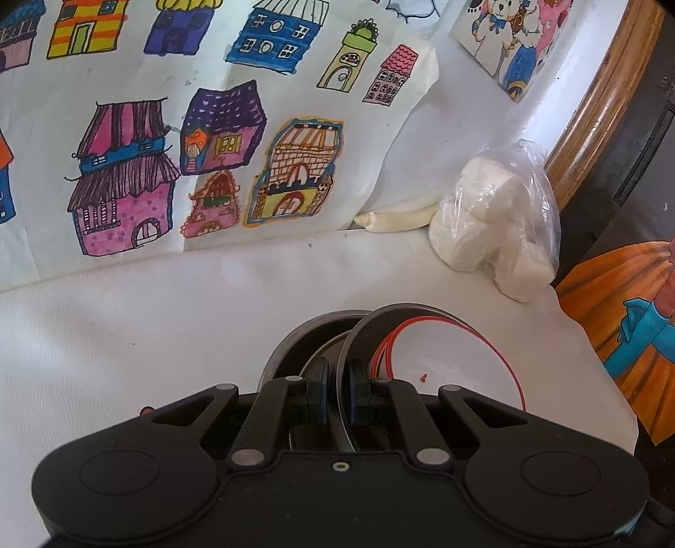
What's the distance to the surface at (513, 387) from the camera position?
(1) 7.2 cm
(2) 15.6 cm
(2) 15.6 cm
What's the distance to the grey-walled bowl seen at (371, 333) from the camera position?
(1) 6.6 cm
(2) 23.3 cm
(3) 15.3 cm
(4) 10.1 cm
(3) 15.3 cm
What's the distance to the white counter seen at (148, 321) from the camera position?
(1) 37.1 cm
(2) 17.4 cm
(2) 17.4 cm
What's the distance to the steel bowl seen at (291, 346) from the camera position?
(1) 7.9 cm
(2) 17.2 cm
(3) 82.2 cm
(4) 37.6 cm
(2) 17.2 cm
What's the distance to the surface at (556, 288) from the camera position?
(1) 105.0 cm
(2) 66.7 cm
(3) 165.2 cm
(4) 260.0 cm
(2) 66.7 cm
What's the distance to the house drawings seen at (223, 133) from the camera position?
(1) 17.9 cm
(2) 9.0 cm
(1) 17.9 cm
